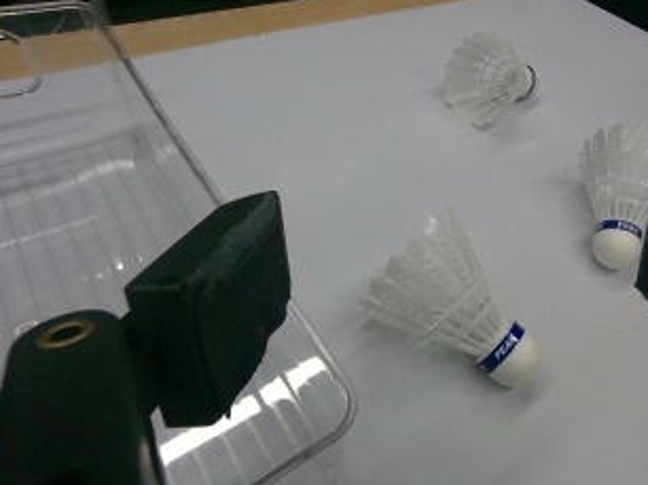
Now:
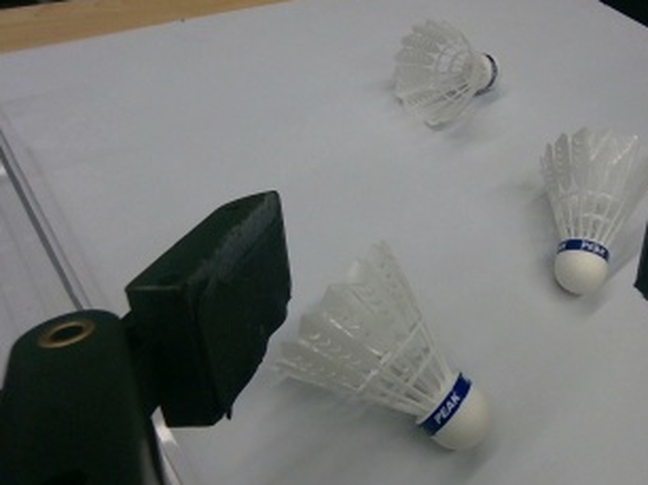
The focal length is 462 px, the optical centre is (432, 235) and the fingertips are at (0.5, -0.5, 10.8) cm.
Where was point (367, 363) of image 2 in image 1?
[440, 303]
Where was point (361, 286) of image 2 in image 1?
[435, 238]
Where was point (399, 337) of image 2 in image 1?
[466, 284]
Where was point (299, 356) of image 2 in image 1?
[385, 294]
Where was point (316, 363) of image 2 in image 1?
[398, 300]
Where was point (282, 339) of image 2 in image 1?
[371, 279]
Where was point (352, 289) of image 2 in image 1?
[430, 238]
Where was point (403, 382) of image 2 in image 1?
[469, 322]
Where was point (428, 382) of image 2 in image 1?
[489, 324]
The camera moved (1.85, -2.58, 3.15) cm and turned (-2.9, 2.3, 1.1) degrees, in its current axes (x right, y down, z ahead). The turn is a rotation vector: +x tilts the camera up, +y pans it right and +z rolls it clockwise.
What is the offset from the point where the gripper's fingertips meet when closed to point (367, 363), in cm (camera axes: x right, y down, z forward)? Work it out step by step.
Match in image 1: (440, 303)
Lens distortion: small
Without the rotation = (440, 303) rotated by (2.9, -2.3, -1.1) degrees = (423, 279)
Parallax in y = 279 - 363 = -84 px
Pixels from centre = 279 - 235 = 44 px
Depth = (focal length * move down - pixels from centre * move ahead) / parallax = (462 * (-2.58) - 44 * 3.15) / (-84) = (-1191.96 - 138.6) / (-84) = -1330.56 / (-84) = 15.8 cm
Right of the camera = (x - centre x) * depth / focal length = (367 - 432) * 15.8 / 462 = -2.2 cm
Down from the camera = (y - centre y) * depth / focal length = (363 - 235) * 15.8 / 462 = 4.4 cm
From the fingertips = (right, down, depth) - fingertips = (-2.2, 4.4, 15.8) - (0.5, -0.5, 10.8) = (-2.7, 4.9, 5.0) cm
Between the fingers? no
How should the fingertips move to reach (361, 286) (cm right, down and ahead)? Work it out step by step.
Match in image 1: (435, 238)
Lens distortion: small
Without the rotation = (435, 238) rotated by (2.9, -2.3, -1.1) degrees = (416, 215)
Parallax in y = 215 - 286 = -71 px
Pixels from centre = 215 - 235 = -20 px
Depth = (focal length * move down - pixels from centre * move ahead) / parallax = (462 * (-2.58) - (-20) * 3.15) / (-71) = (-1191.96 - (-63)) / (-71) = -1128.96 / (-71) = 15.9 cm
Right of the camera = (x - centre x) * depth / focal length = (361 - 432) * 15.9 / 462 = -2.4 cm
Down from the camera = (y - centre y) * depth / focal length = (286 - 235) * 15.9 / 462 = 1.8 cm
From the fingertips = (right, down, depth) - fingertips = (-2.4, 1.8, 15.9) - (0.5, -0.5, 10.8) = (-2.9, 2.3, 5.1) cm
Between the fingers? no
